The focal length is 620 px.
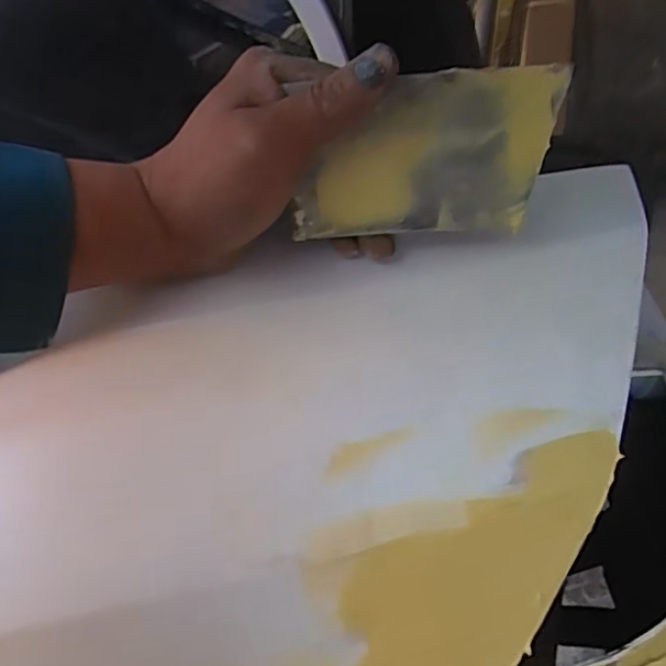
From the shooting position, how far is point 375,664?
0.35 metres

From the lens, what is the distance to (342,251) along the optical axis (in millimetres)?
322

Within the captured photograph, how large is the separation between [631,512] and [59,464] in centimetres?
73.3

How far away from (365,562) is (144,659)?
13.1 centimetres

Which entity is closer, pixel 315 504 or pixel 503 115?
pixel 503 115

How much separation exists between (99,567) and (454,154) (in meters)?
0.28

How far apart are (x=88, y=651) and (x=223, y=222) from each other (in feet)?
0.78

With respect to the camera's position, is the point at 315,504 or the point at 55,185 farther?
the point at 315,504

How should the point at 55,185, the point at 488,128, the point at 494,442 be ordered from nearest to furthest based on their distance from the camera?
the point at 55,185, the point at 488,128, the point at 494,442

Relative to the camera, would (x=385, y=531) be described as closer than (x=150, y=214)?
No

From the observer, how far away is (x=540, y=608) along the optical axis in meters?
0.35

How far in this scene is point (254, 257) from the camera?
318 millimetres

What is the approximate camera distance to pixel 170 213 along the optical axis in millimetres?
280

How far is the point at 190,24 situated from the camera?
1.895ft

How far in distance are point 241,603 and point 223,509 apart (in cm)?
5.0

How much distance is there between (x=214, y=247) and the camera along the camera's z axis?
0.29 metres

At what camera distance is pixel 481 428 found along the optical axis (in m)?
0.32

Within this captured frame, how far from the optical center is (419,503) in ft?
1.05

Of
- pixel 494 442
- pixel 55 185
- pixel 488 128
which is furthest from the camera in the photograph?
pixel 494 442

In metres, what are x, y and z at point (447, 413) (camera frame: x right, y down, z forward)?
(0.060, 0.042, 0.324)

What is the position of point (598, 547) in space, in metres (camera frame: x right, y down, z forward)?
(0.353, 0.286, 0.824)

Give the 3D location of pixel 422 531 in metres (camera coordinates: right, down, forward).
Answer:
(0.046, 0.102, 0.319)

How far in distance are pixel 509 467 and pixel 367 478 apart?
0.241 ft
